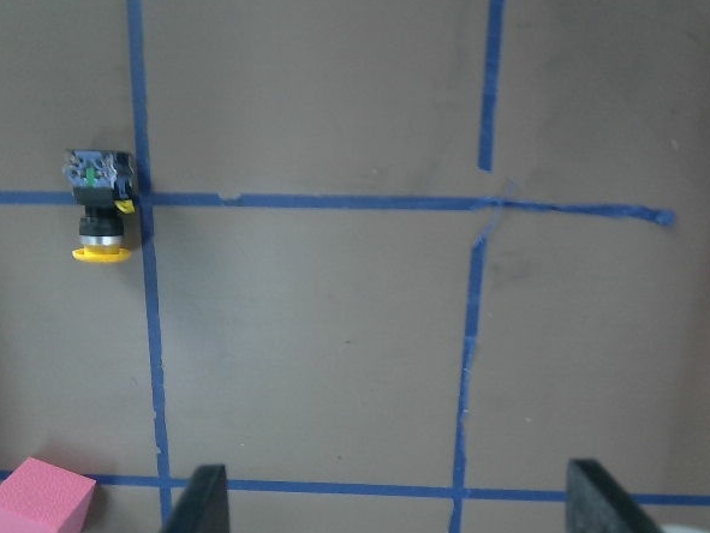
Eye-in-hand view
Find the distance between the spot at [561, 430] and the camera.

43.5 cm

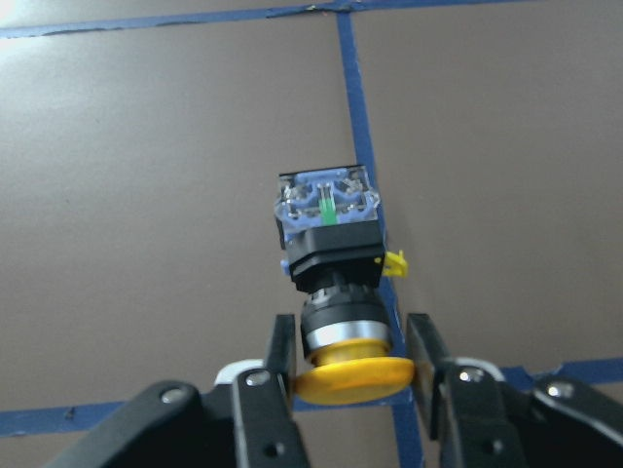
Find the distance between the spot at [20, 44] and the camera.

26.7 cm

